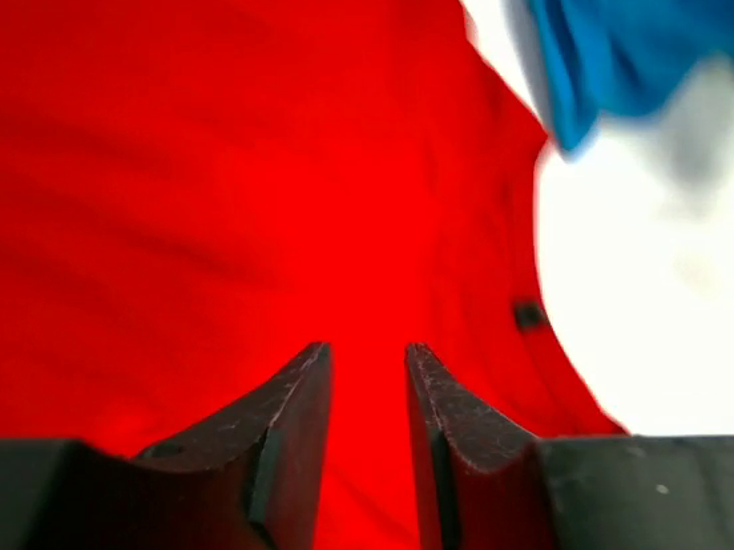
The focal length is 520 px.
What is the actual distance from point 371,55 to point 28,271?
0.19 meters

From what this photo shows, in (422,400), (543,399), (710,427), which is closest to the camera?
(422,400)

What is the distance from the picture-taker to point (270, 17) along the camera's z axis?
25.9 centimetres

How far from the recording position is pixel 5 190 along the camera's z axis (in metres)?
0.21

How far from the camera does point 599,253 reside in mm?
313

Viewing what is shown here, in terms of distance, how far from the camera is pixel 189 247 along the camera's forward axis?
23.1 centimetres

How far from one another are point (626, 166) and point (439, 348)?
18.1 centimetres

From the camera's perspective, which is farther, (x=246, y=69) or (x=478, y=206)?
(x=478, y=206)

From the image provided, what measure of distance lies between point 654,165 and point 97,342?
1.113 feet

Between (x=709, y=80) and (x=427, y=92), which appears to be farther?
(x=709, y=80)

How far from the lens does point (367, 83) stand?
0.894ft

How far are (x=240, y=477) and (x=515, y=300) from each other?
243 mm

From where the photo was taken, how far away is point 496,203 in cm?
29.0

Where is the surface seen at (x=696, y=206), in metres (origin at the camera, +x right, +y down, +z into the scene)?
(0.224, -0.047, 0.345)

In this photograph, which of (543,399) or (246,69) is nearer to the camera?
(246,69)

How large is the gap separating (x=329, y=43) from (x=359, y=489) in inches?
8.63

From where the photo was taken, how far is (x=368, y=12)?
275 mm

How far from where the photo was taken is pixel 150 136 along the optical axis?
234 millimetres

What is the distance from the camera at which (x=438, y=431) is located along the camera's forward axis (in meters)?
0.08

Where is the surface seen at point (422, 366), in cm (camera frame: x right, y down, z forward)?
(1.3, 2.1, 11.9)

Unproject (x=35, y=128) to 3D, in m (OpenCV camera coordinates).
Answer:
(-0.136, -0.060, 0.219)

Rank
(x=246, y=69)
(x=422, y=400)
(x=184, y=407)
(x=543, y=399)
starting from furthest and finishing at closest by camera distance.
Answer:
(x=543, y=399)
(x=246, y=69)
(x=184, y=407)
(x=422, y=400)

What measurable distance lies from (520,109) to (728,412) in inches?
9.54
